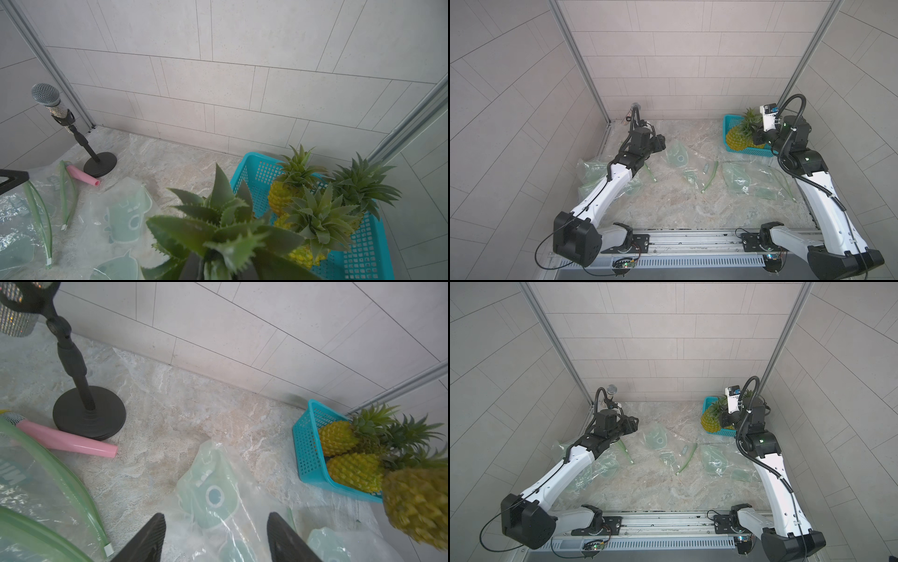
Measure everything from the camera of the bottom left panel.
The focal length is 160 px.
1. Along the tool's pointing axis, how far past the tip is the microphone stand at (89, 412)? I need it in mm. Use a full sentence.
The approach depth from the fingertips to the microphone stand at (89, 412) is about 211 mm.
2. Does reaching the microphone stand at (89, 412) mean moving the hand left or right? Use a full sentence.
Relative to my fingers, the microphone stand at (89, 412) is on my left.
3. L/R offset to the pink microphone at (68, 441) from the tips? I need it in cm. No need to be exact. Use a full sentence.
Seen from the wrist camera, the pink microphone at (68, 441) is offset from the fingertips by 24 cm left.
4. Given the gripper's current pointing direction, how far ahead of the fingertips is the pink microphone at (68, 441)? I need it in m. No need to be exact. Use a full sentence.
Counting only the direction the gripper points, the pink microphone at (68, 441) is ahead of the jaw tips by 0.16 m.
